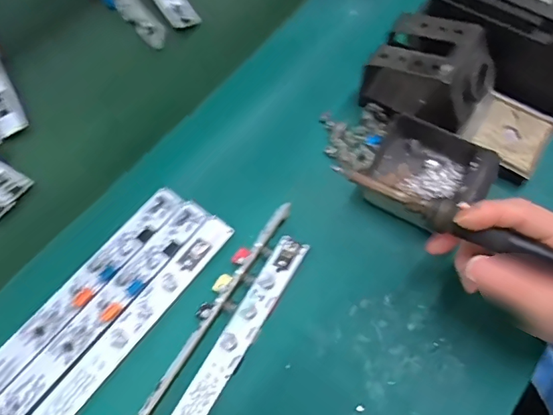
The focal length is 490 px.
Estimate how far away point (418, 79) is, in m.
0.378
